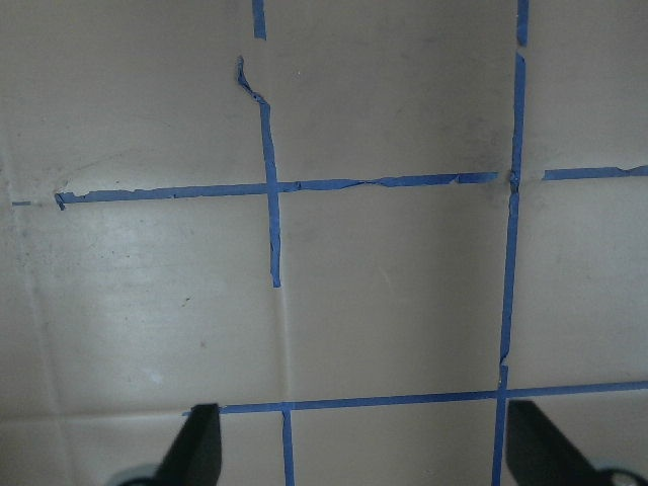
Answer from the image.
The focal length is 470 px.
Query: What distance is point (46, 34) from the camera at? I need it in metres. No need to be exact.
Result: It's about 0.41 metres away.
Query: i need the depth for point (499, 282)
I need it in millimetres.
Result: Its depth is about 485 millimetres.
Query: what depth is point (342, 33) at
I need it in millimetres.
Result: It's roughly 422 millimetres from the lens.
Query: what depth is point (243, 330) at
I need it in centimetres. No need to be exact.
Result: About 49 centimetres from the camera.
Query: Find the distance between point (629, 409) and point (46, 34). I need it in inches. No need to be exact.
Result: Best guess: 28 inches.
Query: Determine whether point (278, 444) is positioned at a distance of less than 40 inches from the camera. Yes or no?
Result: yes
